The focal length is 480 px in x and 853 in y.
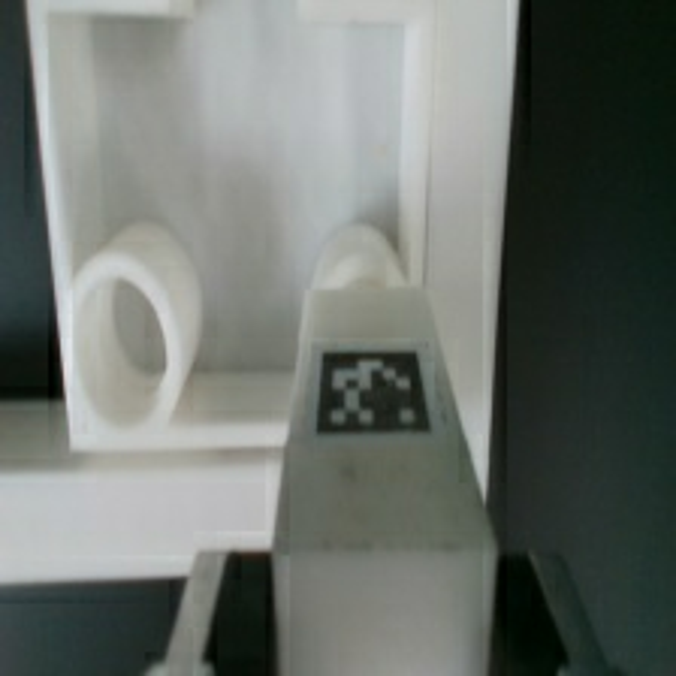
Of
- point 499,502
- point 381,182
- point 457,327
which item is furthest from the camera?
point 499,502

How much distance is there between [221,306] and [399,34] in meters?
0.08

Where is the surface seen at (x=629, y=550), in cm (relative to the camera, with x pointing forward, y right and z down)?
(18.9, 11.3, 4.9)

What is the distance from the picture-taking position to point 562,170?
0.16 meters

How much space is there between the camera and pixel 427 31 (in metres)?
0.12

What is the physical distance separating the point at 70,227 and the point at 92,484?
1.68 inches

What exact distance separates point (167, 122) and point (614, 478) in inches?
6.94

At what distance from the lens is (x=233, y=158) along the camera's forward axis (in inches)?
6.09

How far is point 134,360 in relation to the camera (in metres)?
0.16

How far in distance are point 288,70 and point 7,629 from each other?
0.531 ft

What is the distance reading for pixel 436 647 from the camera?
0.07 meters

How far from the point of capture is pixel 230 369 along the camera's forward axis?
0.17 m

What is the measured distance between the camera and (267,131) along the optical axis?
15.3cm

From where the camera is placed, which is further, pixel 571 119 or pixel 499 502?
pixel 499 502

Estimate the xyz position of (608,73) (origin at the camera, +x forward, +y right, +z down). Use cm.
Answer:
(15.6, 8.6, -4.7)

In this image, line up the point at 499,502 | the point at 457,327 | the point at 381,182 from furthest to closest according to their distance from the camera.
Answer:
the point at 499,502 > the point at 381,182 > the point at 457,327

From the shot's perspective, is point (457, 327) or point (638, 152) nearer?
point (457, 327)

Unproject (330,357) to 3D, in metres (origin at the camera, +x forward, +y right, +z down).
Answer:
(0.094, -0.002, 0.003)

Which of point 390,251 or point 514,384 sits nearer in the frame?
point 390,251

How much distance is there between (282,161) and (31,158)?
0.261 ft

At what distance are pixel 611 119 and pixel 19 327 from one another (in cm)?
20.2

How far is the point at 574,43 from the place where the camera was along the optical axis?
0.504 ft

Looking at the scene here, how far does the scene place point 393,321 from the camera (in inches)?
4.05
